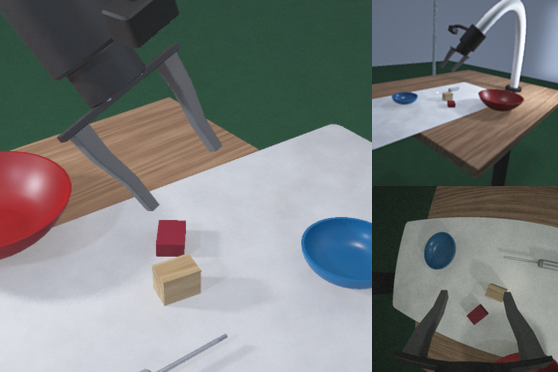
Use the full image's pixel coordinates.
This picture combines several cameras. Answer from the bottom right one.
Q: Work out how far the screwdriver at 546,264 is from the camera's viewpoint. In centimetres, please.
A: Looks like 21.3 cm.
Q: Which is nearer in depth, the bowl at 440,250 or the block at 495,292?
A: the block
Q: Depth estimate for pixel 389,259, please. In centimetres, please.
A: It's 164.5 cm away.
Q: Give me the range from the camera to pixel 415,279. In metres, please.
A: Roughly 0.380 m from the viewpoint.
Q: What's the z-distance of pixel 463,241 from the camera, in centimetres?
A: It's roughly 31.0 cm from the lens.
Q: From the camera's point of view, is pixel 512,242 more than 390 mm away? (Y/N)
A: N.
